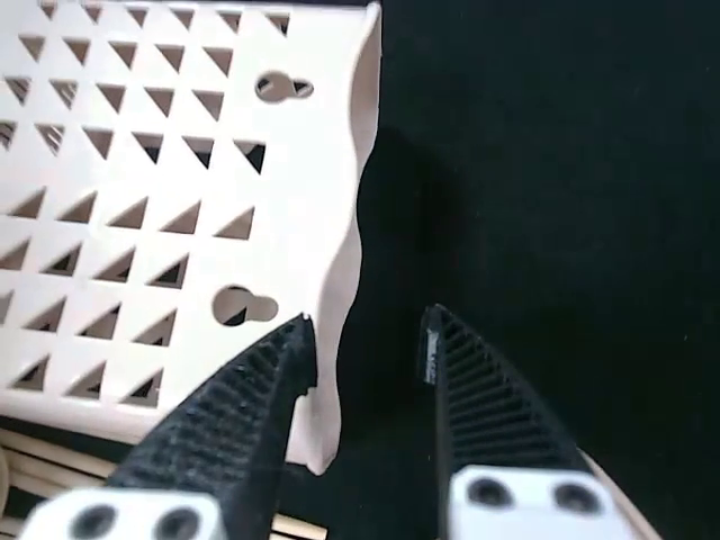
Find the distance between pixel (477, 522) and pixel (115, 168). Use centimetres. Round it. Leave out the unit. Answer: 15
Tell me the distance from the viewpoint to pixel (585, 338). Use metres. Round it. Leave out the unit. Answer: 0.20
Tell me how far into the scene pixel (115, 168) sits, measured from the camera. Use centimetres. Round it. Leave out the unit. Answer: 17
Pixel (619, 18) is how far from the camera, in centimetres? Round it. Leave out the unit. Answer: 24
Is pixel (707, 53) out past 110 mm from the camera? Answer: Yes
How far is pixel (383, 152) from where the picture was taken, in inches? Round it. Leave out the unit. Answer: 9
